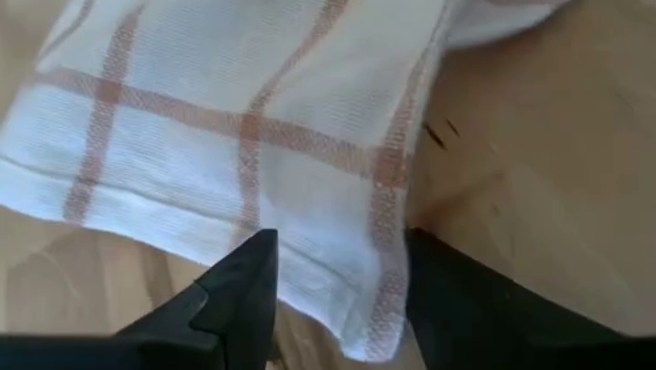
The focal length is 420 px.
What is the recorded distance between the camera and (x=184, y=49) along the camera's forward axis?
0.438 feet

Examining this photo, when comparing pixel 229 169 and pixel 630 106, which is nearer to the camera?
pixel 630 106

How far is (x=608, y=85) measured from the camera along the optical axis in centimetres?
10.2

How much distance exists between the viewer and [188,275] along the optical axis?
12.2 centimetres

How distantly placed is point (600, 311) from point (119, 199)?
0.417 ft

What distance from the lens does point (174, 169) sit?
0.409 ft

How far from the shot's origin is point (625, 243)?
3.56 inches

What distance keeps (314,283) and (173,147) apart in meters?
0.060

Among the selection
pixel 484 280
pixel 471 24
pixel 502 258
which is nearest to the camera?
pixel 484 280

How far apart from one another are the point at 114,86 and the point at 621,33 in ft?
0.470

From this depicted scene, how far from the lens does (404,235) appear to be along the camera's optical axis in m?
0.103

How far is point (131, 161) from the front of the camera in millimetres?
128

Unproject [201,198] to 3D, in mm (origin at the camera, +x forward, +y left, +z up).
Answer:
(122, 37, -4)

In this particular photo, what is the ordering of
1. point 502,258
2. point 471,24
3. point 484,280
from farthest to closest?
point 471,24 → point 502,258 → point 484,280

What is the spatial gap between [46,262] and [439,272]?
0.432 ft

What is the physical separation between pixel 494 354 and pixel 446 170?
0.050 m

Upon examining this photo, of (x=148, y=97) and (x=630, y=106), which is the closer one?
(x=630, y=106)

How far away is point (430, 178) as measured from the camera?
108 millimetres

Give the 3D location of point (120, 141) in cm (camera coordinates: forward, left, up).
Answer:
(12.9, 6.5, 1.4)

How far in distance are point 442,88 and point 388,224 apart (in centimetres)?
4.2

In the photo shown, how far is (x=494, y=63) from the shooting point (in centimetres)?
11.4

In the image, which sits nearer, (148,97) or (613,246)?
(613,246)

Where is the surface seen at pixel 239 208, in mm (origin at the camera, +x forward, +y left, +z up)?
(119, 25, -7)
